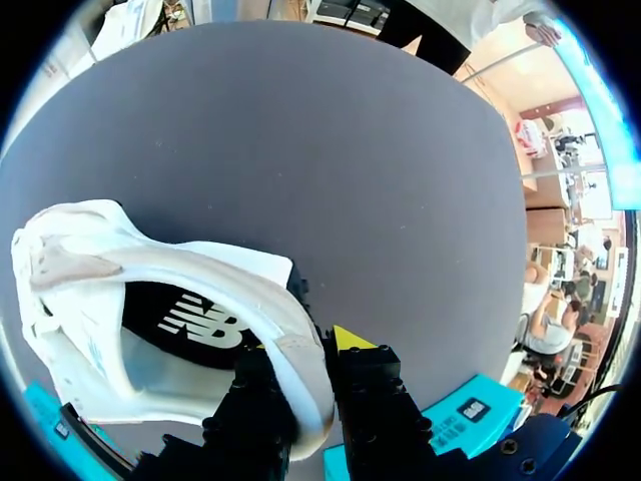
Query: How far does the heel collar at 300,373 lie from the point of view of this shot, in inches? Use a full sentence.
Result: From the viewpoint of this photo, the heel collar at 300,373 is 2.6 in away.
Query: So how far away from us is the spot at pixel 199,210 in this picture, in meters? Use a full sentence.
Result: In camera coordinates, the spot at pixel 199,210 has a depth of 0.166 m.
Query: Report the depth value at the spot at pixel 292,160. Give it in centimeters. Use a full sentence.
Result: Along the camera's viewing axis, the spot at pixel 292,160 is 18.9 cm out.
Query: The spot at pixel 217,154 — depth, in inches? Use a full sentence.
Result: The spot at pixel 217,154 appears at a camera distance of 6.7 in.
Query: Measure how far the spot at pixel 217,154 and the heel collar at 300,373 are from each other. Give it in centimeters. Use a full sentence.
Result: Between the spot at pixel 217,154 and the heel collar at 300,373, the distance is 18.8 cm.
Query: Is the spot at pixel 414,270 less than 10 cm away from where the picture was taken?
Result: Nope.
